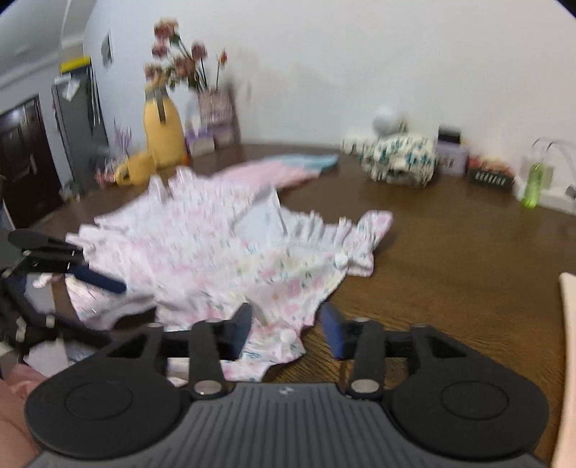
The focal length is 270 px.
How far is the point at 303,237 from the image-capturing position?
0.338 metres

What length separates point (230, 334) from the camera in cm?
9.2

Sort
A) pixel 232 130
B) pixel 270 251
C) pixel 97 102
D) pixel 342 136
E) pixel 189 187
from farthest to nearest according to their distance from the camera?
pixel 97 102, pixel 232 130, pixel 342 136, pixel 189 187, pixel 270 251

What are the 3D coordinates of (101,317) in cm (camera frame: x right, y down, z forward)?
(-22.4, 8.9, 25.4)

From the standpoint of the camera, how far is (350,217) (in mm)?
396

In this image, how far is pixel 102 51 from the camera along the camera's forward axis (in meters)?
1.627

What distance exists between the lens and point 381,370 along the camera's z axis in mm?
63

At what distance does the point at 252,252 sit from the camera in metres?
0.326

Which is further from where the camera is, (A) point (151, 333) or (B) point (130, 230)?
(B) point (130, 230)

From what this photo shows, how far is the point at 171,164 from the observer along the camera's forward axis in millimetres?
875

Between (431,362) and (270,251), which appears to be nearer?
(431,362)

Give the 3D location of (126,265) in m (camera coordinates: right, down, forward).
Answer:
(-0.246, 0.033, 0.351)

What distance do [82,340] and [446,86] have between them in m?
0.773

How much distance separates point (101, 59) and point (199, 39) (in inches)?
77.50

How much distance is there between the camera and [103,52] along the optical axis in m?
1.631

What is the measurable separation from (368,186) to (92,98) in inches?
130.46

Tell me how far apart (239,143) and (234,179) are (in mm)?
524
